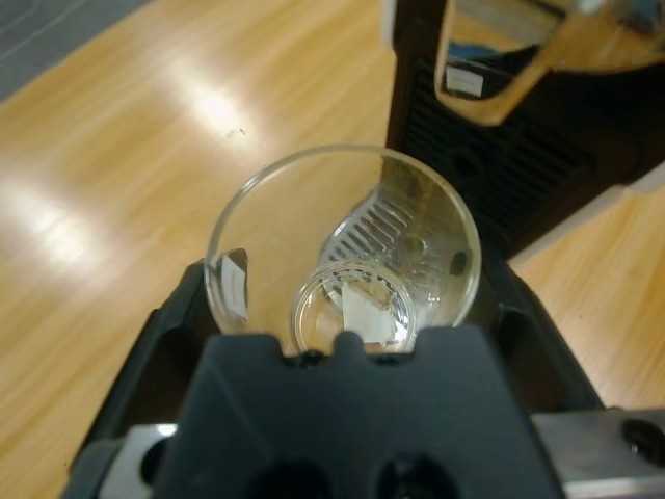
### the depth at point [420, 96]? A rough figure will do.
11cm

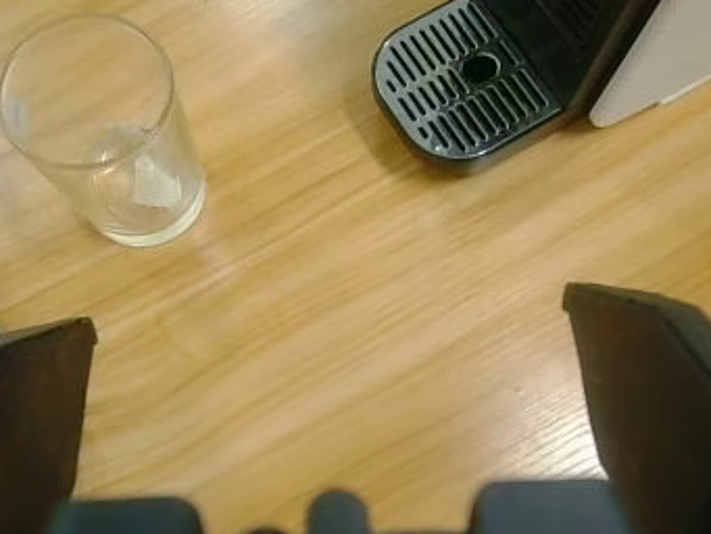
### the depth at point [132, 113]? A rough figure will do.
34cm

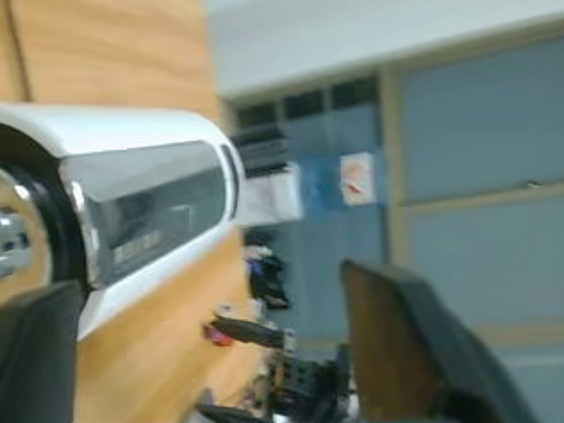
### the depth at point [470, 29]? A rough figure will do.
236cm

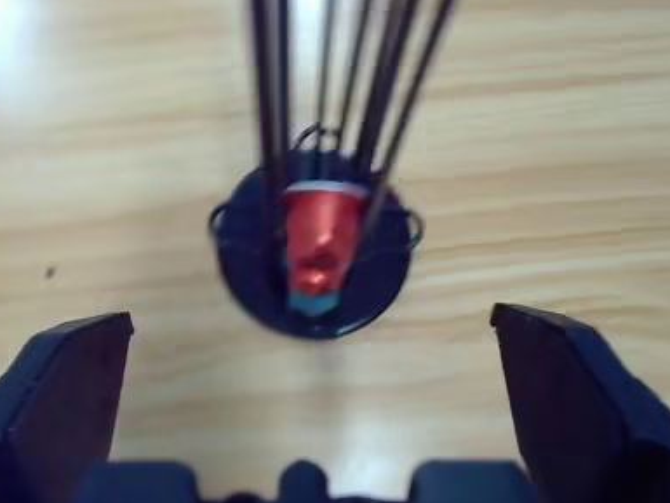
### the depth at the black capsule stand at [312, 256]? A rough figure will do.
20cm

